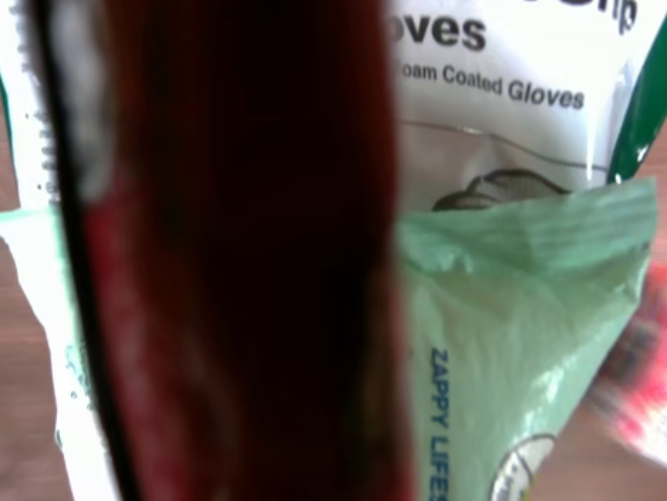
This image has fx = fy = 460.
Taking depth into account, the spot at [196, 172] and the spot at [555, 473] are 289 millimetres apart.
The camera is separated from the spot at [211, 93] by 259 millimetres.
The depth of the spot at [593, 441] is 294 millimetres.
The camera sees the spot at [196, 172] at a depth of 257 millimetres.
By my estimate, the spot at [40, 466] is 262 millimetres from the camera.
From where the picture was taken, the spot at [14, 278] is about 261 millimetres away.
Along the camera's viewing axis, the spot at [287, 192] is 255 millimetres out.
From the lens, the spot at [555, 473] is about 293 millimetres away.
